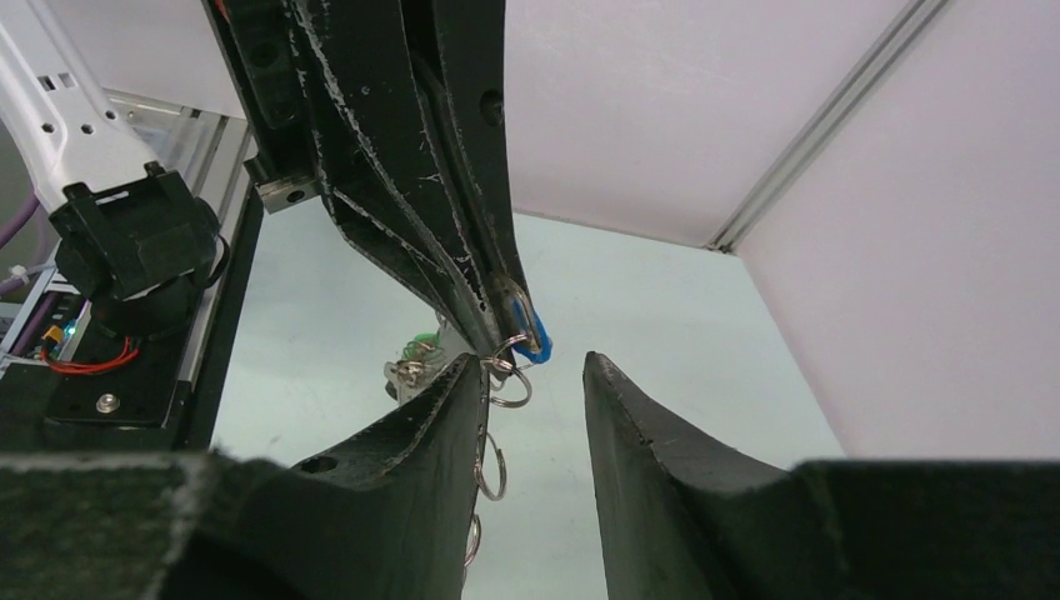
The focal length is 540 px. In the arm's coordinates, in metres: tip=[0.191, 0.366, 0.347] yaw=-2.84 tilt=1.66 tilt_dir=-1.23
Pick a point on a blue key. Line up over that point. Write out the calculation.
Blue key: at (535, 340)
Where the gripper would land: below the image
Offset right in the image: about 0.004 m
Offset up in the image: about 0.015 m
Image right, in the arm's axes = (cos(yaw), sin(yaw)) = (cos(-2.84), sin(-2.84)) = (-0.955, -0.297)
Image up, in the arm's axes = (-sin(yaw), cos(yaw)) = (0.297, -0.955)
Move = offset right * image right + offset up * image up = 0.004 * (-0.955, -0.297) + 0.015 * (0.297, -0.955) = (0.001, -0.016) m
Goal = tip + move = (0.191, 0.366) + (0.001, -0.016) = (0.192, 0.350) m
Distance to move = sqrt(0.001^2 + (-0.016)^2) = 0.016 m
Already lined up (within 0.02 m)? 0.016 < 0.02, so yes
